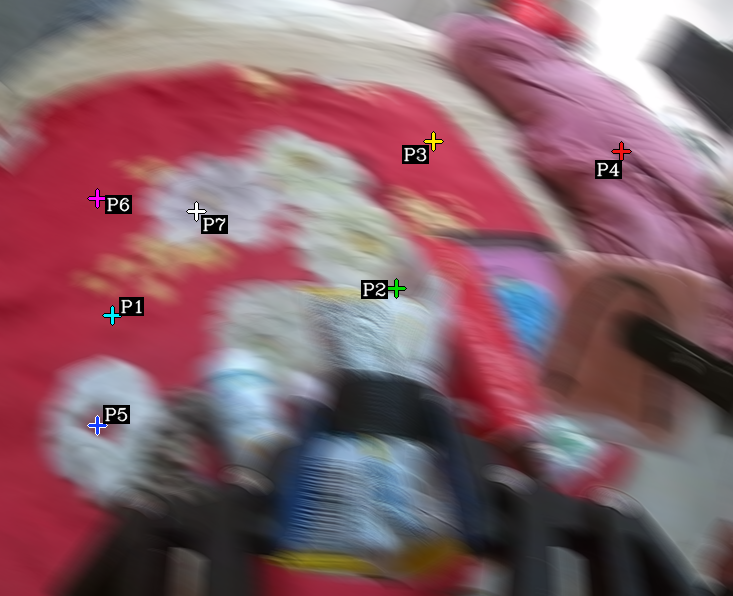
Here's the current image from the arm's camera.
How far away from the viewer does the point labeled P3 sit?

60.3 cm

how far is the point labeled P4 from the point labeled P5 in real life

107.7 cm

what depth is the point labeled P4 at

68.5 cm

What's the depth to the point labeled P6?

31.7 cm

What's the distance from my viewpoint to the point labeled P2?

31.6 cm

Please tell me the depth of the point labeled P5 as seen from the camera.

19.7 cm

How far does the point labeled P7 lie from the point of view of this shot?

35.6 cm

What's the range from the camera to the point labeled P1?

25.6 cm

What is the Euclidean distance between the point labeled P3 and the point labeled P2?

41.0 cm

